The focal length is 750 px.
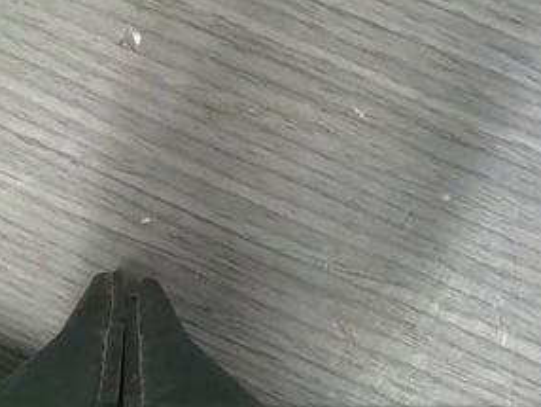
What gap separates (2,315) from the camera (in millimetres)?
149

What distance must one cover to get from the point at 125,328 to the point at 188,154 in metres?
0.04

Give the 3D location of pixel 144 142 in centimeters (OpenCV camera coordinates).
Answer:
(-2.5, -1.2, 14.4)

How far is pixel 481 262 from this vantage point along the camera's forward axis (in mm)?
149

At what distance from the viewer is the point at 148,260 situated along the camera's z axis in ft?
0.48

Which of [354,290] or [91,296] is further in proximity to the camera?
[354,290]

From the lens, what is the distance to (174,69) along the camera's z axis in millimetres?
142

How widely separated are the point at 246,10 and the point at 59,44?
0.04m

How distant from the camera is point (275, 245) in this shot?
0.15m

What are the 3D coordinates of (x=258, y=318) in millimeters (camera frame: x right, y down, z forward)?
(-3, 23, 150)

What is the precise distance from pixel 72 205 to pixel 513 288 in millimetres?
86

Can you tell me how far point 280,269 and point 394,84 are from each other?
0.134 feet

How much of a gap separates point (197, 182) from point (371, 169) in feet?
0.11

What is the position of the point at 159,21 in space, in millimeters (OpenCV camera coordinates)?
(-21, -35, 140)

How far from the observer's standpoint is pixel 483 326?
0.497 ft

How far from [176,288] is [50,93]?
46 mm

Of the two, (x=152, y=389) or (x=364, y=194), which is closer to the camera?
(x=152, y=389)

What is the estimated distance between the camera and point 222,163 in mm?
145

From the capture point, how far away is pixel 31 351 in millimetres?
151

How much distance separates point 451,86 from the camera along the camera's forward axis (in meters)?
0.14

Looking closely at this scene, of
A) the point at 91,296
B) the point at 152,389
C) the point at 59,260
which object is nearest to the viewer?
the point at 152,389

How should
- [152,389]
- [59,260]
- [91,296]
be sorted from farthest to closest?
[59,260], [91,296], [152,389]
